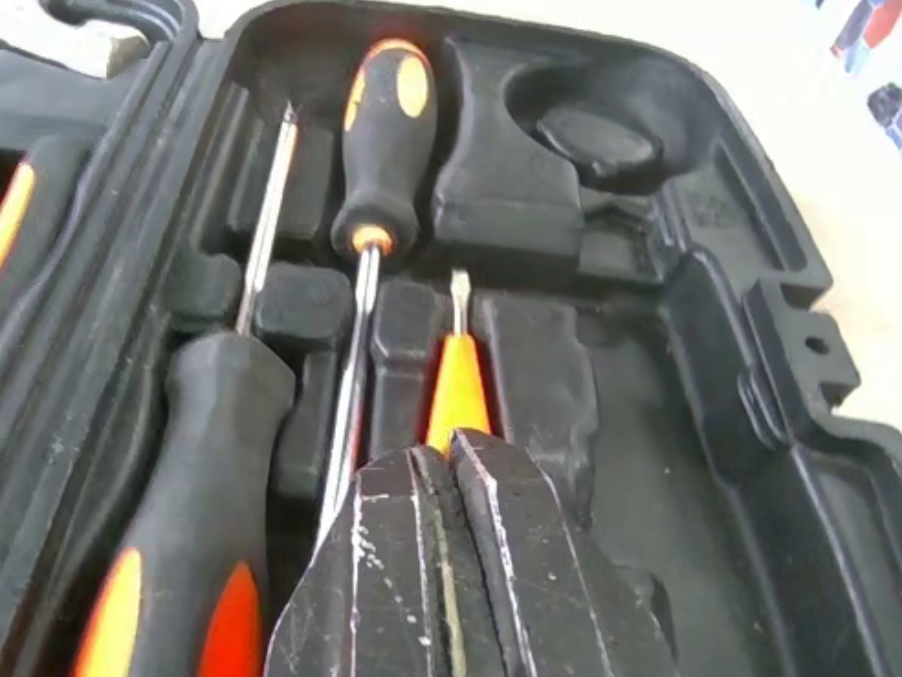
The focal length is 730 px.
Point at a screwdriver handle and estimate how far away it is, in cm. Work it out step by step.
Pixel: (389, 127)
Edge pixels: (343, 145), (430, 154)
Apparent size = sqrt((430 - 343)^2 + (154 - 145)^2) = 87 px
Physical size ≈ 2.1 cm
Distance = focal length * physical size / apparent size = 730 * 2.1 / 87 = 17.6 cm
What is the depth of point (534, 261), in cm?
16.5
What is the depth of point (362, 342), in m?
0.138
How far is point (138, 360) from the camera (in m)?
0.126
